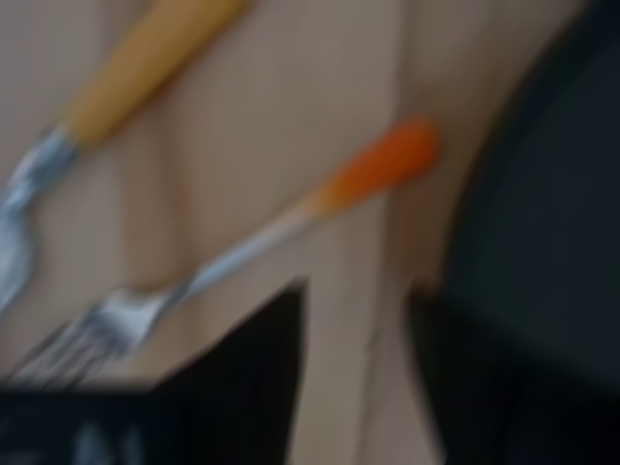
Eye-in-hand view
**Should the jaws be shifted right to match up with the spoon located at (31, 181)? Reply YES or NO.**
NO

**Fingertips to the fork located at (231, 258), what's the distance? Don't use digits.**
six centimetres

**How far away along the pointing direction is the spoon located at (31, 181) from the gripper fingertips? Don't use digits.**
three centimetres

